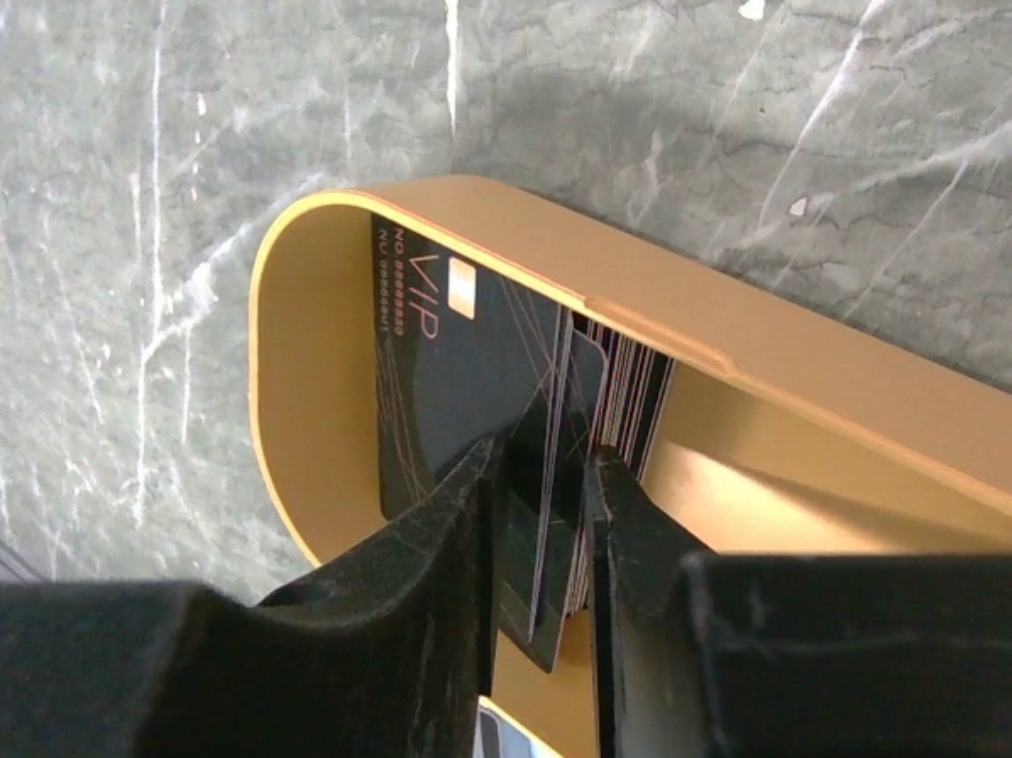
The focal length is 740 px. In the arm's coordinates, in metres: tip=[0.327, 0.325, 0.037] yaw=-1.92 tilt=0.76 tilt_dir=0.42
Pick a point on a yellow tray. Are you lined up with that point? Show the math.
Yellow tray: at (962, 461)
Going straight down, the gripper lands at: (552, 459)
Error right in the image ≈ 0.073 m
Error up in the image ≈ 0.025 m
Image right, in the arm's axes = (cos(yaw), sin(yaw)) = (cos(-1.92), sin(-1.92)) = (-0.342, -0.940)
Image up, in the arm's axes = (-sin(yaw), cos(yaw)) = (0.940, -0.342)
Move = error right * image right + error up * image up = 0.073 * (-0.342, -0.940) + 0.025 * (0.940, -0.342) = (-0.001, -0.077) m
Goal = tip + move = (0.327, 0.325) + (-0.001, -0.077) = (0.326, 0.248) m
Distance to move = sqrt((-0.001)^2 + (-0.077)^2) = 0.077 m
Lined up (within 0.02 m)? 0.077 >= 0.02, so no
